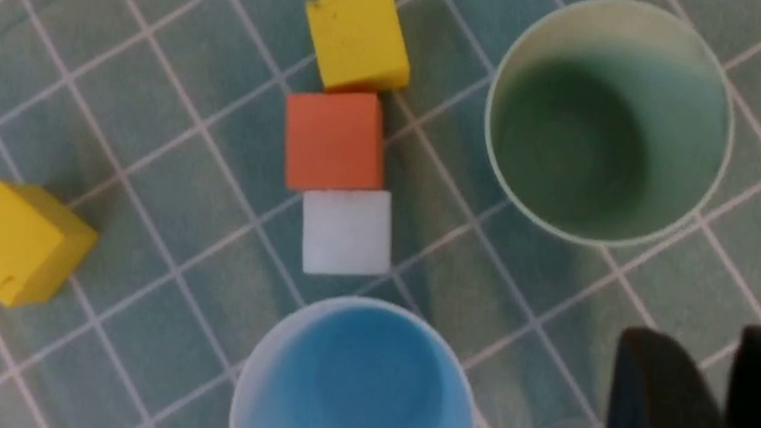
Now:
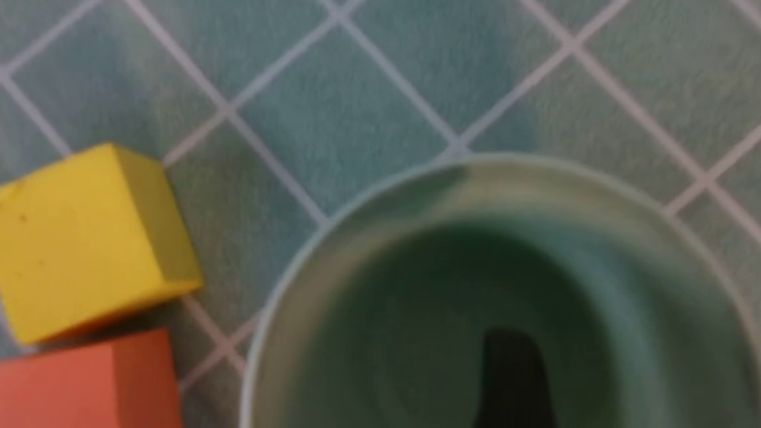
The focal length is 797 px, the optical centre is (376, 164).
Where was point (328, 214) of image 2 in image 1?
[488, 54]
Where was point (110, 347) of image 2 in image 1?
[373, 97]
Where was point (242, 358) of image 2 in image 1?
[424, 131]
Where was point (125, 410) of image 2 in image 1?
[374, 132]
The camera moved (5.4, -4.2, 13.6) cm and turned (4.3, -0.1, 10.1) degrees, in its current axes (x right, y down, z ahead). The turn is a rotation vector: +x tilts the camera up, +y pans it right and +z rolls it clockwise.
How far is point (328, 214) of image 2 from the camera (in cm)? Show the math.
In image 1: (488, 54)
Lens distortion: small
Without the rotation = (488, 54) rotated by (-4.3, 0.1, -10.1) degrees = (473, 96)
Disparity in x = 473 - 328 = 145 px
Pixels from centre = 473 - 376 = 97 px
Depth = (focal length × move right - pixels from centre × move ahead) / disparity = (797 × 5.4 - 97 × 13.6) / 145 = (4303.8 - 1319.2) / 145 = 2984.6 / 145 = 20.6 cm
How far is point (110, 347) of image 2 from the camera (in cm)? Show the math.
In image 1: (373, 97)
Lens distortion: small
Without the rotation = (373, 97) rotated by (-4.3, 0.1, -10.1) degrees = (368, 158)
Disparity in x = 368 - 110 = 258 px
Pixels from centre = 368 - 376 = -8 px
Depth = (focal length × move right - pixels from centre × move ahead) / disparity = (797 × 5.4 - (-8) × 13.6) / 258 = (4303.8 - (-108.8)) / 258 = 4412.6 / 258 = 17.1 cm
